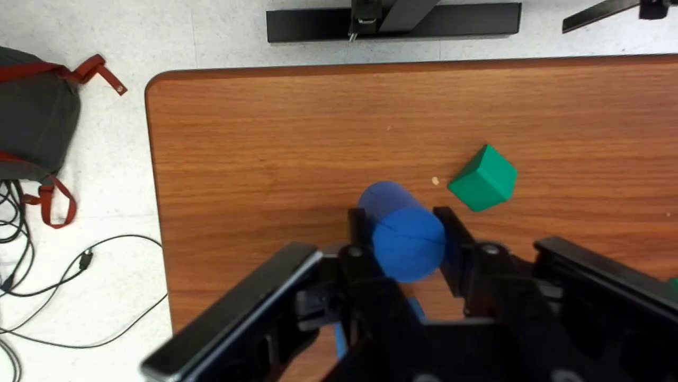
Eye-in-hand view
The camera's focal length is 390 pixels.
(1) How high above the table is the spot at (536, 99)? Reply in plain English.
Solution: Its height is 0.0 inches.
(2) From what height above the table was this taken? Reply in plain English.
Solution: It's 10.3 inches up.
